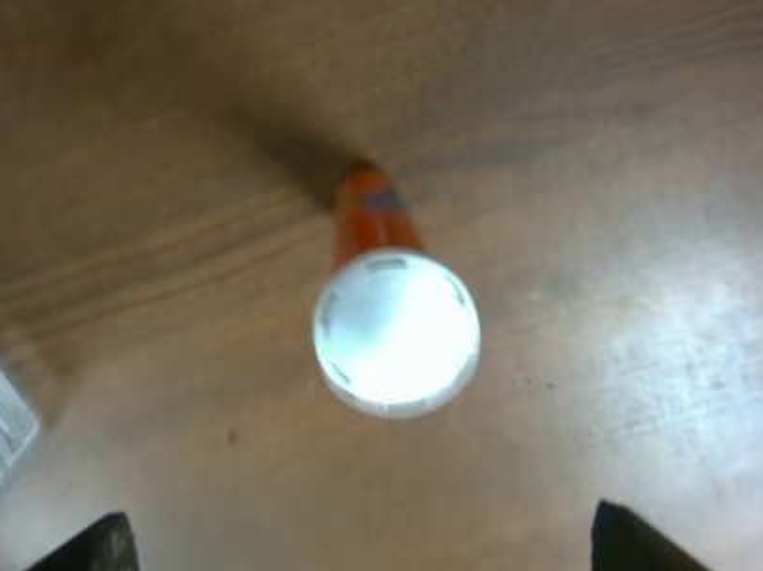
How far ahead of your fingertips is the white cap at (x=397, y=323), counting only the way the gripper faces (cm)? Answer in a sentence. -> Ignoring sideways offset, the white cap at (x=397, y=323) is ahead of the fingertips along the approach axis by 4.3 cm.
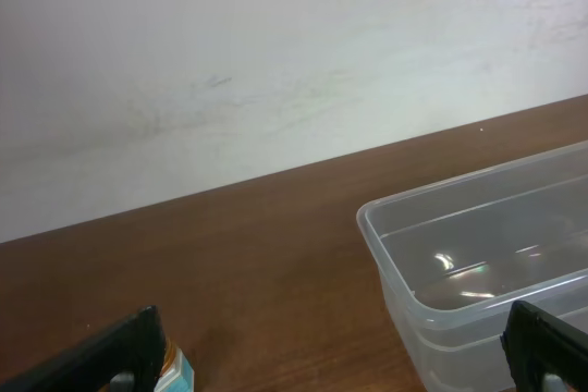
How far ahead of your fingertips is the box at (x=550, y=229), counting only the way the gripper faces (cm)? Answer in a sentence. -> Ignoring sideways offset, the box at (x=550, y=229) is ahead of the fingertips along the approach axis by 22.5 cm.
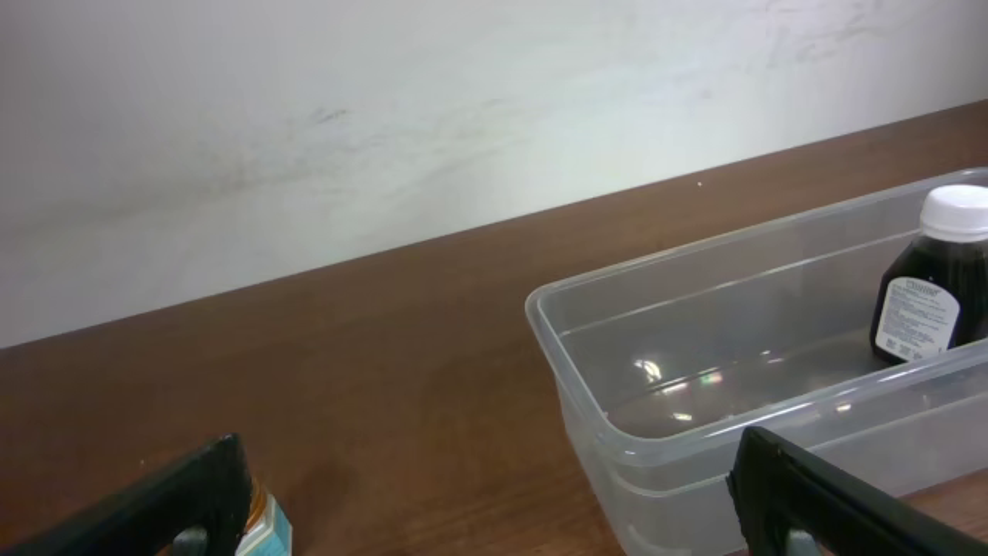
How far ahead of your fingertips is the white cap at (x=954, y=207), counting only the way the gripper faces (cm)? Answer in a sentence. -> Ignoring sideways offset, the white cap at (x=954, y=207) is ahead of the fingertips along the approach axis by 17.8 cm.
